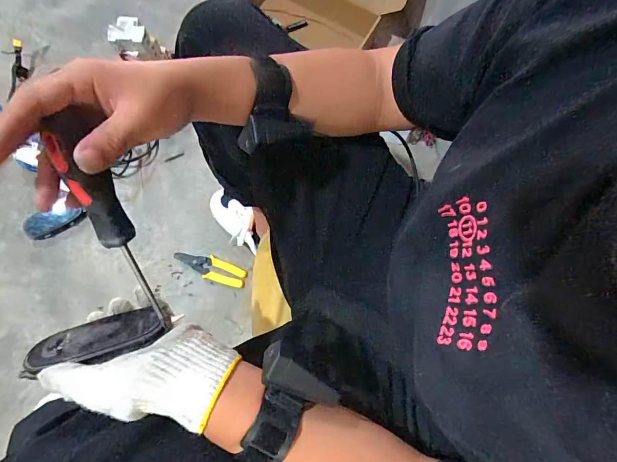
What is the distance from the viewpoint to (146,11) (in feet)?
3.320

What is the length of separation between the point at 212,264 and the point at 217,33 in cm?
49.3

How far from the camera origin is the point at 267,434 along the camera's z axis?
28.7cm

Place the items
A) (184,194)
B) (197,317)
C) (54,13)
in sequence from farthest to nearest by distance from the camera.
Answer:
(54,13) → (184,194) → (197,317)

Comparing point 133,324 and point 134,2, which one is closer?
point 133,324

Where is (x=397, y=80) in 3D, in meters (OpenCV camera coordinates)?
(0.092, -0.156, 0.368)

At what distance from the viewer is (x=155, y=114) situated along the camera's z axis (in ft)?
0.903

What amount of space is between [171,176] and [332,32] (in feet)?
2.144

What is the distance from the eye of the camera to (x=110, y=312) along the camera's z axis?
0.367m

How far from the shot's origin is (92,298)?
778 millimetres

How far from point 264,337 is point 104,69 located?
302 millimetres

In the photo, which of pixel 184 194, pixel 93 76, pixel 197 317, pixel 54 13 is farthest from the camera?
pixel 54 13

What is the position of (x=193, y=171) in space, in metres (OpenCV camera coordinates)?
(-0.278, -0.143, 0.854)

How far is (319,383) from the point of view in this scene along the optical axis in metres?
0.297

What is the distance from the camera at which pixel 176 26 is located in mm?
1046

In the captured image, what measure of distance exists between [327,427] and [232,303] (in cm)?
51.9

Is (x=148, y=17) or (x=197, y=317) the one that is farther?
(x=148, y=17)

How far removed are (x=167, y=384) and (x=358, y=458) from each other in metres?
0.172

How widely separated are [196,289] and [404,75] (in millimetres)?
629

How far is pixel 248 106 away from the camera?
1.115 feet

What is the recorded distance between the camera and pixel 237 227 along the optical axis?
77.3cm

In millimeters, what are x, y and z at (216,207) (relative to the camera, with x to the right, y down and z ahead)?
(-213, -55, 824)
